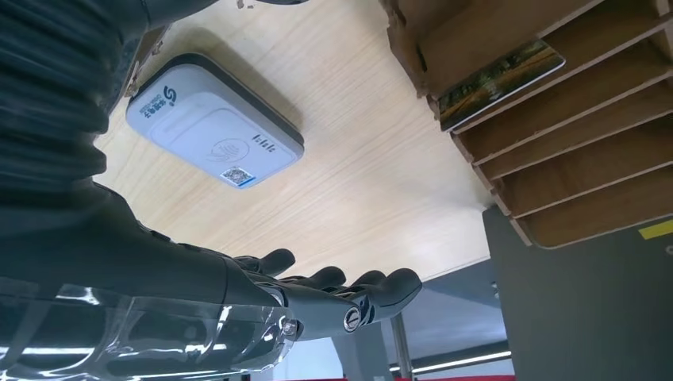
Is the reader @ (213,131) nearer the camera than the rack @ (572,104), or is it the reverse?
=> The rack
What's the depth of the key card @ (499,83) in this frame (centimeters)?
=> Approx. 14.8 centimeters
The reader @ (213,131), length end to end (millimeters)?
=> Approx. 122 millimeters
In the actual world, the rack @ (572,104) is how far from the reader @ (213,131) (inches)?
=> Approx. 9.2 inches
